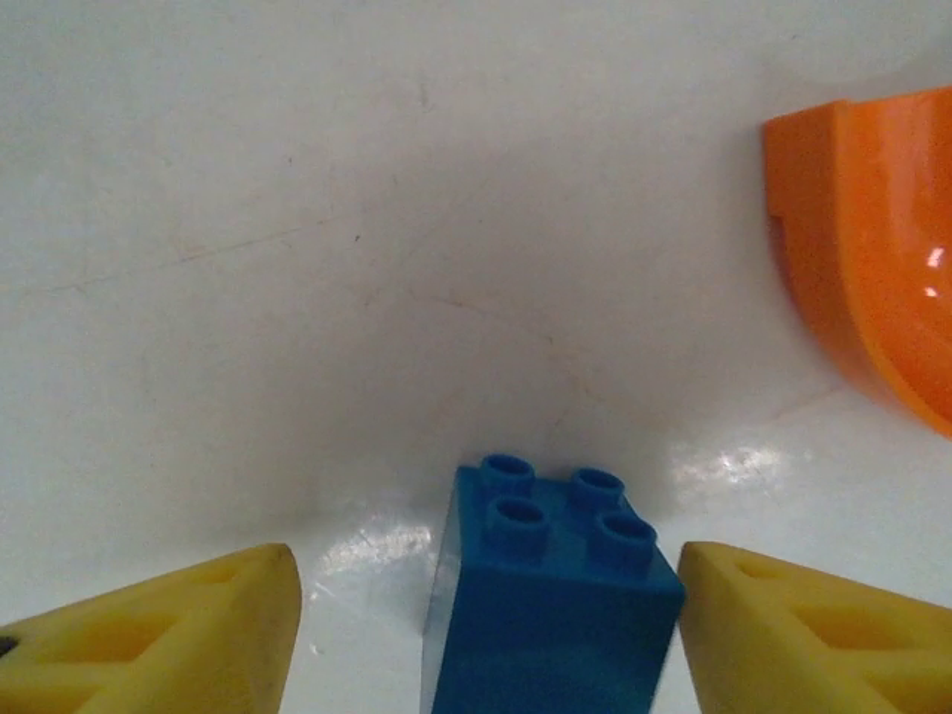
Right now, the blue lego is 2 cm from the gripper tips.
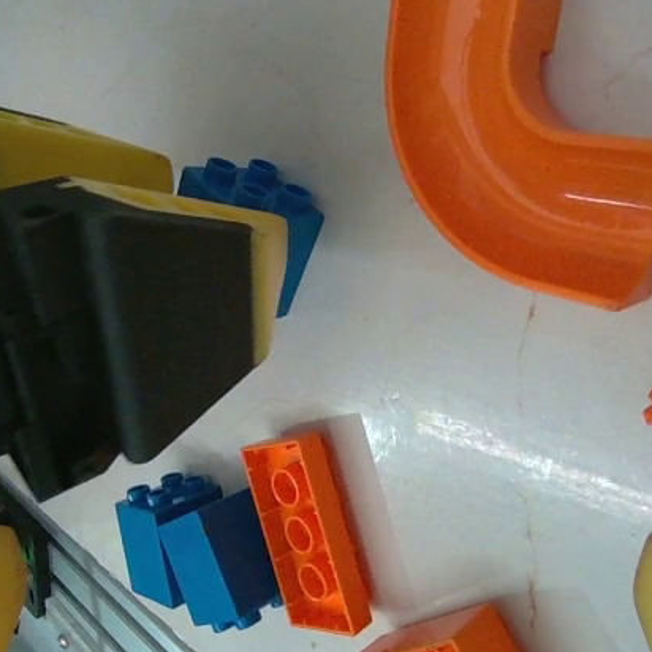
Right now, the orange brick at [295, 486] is 12 cm from the gripper tips.
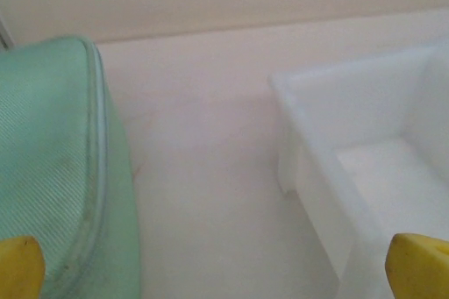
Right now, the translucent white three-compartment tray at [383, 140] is 23 cm from the gripper tips.
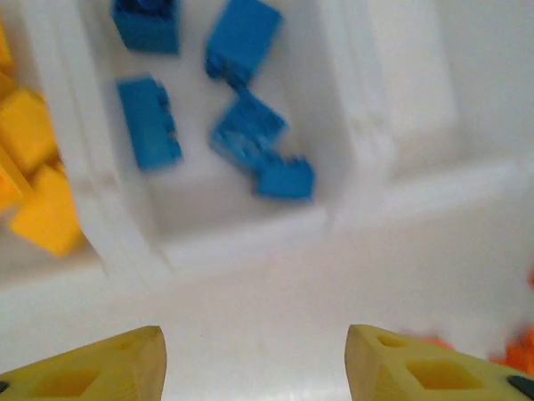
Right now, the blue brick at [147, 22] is 16 cm from the gripper tips.
